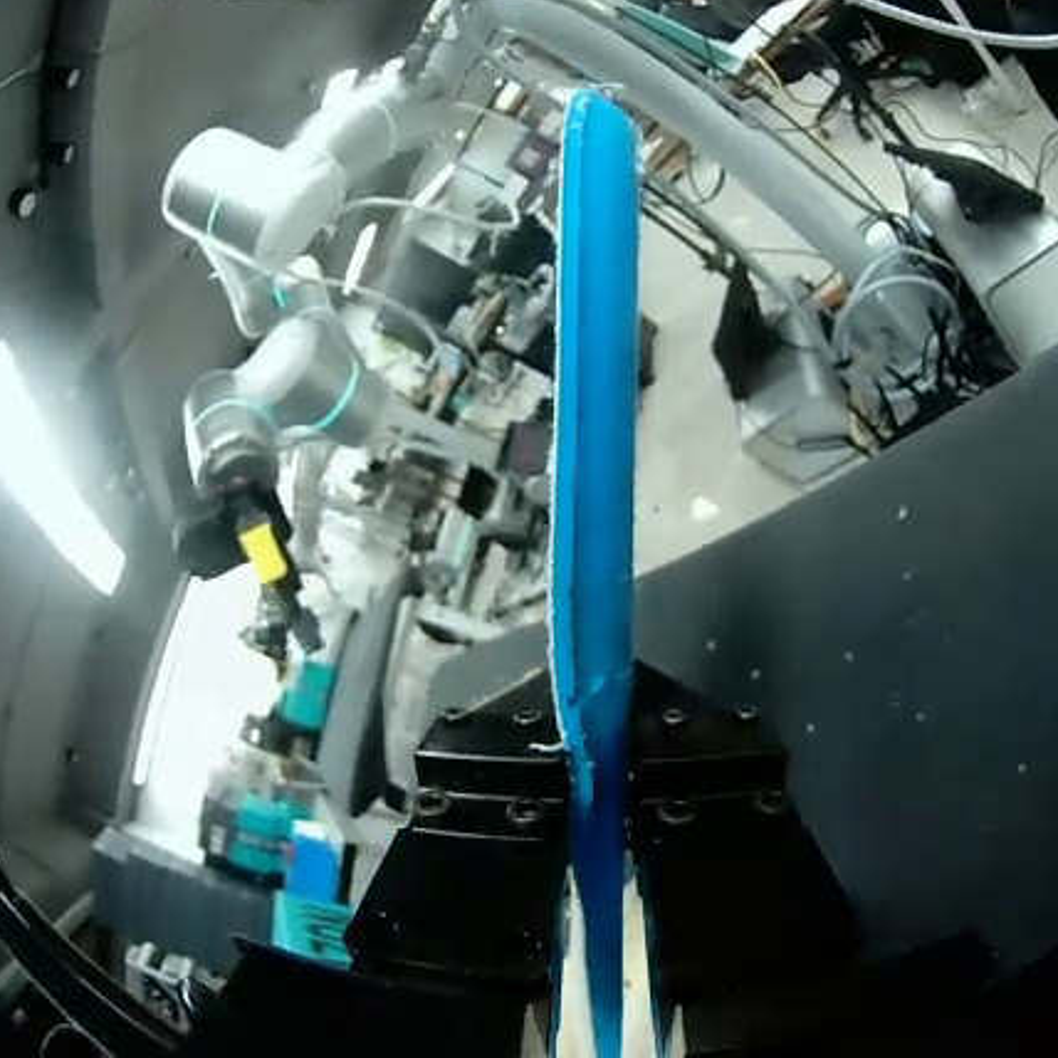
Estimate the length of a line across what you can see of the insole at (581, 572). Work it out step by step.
Physical span ≈ 1.3 cm
Edge pixels: (549, 572), (633, 574)
Apparent span = √((633 - 549)² + (574 - 572)²) = 84 px
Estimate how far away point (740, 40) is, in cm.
73.0
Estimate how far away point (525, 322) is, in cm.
230.1
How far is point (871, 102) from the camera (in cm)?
76.2
